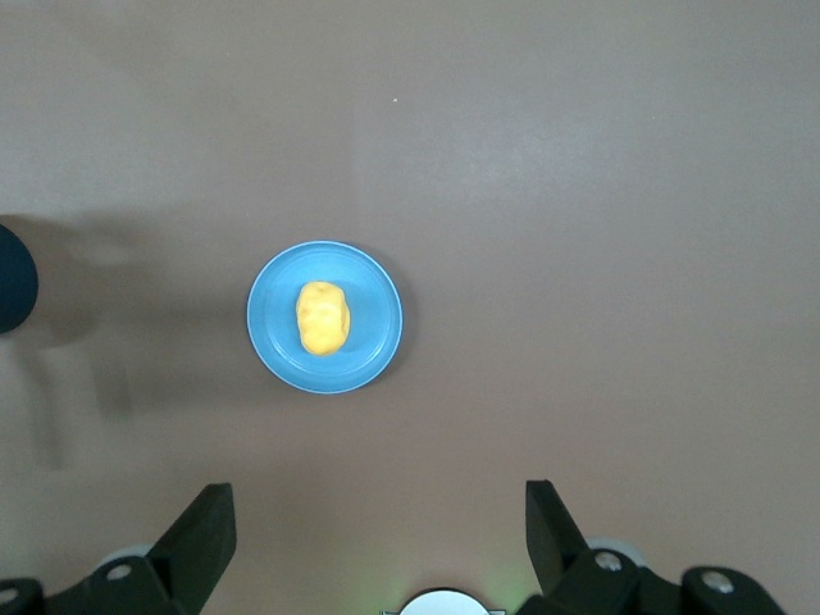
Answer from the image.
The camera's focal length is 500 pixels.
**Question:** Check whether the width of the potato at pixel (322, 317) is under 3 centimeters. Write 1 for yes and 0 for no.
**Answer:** 0

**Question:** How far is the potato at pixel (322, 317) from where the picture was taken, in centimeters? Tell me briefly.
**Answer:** The potato at pixel (322, 317) is at a depth of 59.4 centimeters.

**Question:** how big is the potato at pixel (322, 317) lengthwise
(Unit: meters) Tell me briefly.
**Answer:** From one end to the other, the potato at pixel (322, 317) is roughly 0.089 meters.

